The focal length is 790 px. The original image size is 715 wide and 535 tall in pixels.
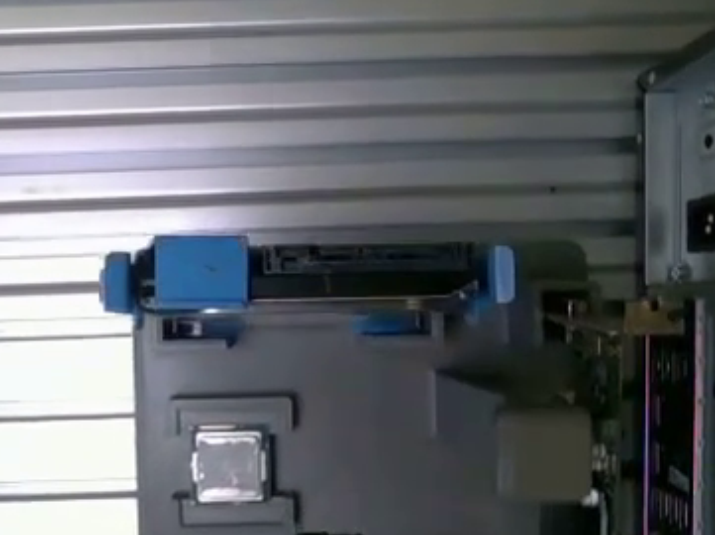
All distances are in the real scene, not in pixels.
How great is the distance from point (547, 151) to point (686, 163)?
6.1 cm

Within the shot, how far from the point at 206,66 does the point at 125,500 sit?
0.211 metres

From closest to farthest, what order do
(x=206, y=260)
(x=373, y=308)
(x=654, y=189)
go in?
(x=206, y=260) < (x=373, y=308) < (x=654, y=189)

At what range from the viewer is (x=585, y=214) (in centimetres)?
39.2

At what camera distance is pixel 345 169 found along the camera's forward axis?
38.0cm

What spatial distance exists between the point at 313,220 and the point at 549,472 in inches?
7.12

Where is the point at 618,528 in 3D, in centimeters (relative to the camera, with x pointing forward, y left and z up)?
(39.1, -12.9, -13.0)

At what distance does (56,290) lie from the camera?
36.2cm

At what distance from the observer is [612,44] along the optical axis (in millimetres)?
397

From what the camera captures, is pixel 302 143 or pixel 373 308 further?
pixel 302 143

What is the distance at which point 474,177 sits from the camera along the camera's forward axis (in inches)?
15.24

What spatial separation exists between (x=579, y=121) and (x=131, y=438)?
26.2cm

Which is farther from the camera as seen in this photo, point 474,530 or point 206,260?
point 474,530

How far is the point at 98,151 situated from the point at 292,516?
19.5cm

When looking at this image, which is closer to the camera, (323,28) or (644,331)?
(644,331)

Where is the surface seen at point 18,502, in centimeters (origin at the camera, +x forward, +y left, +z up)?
(35.4, 16.3, -11.3)

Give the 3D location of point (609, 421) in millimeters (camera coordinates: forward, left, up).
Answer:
(306, -96, -59)

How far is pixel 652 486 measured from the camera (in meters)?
0.372

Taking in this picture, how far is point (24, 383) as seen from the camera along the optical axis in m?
0.358

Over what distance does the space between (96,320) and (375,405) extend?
13.9cm

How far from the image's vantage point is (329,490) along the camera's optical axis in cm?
36.3

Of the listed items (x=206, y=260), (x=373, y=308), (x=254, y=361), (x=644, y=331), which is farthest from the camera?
(x=254, y=361)

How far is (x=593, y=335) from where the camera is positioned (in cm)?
31.0
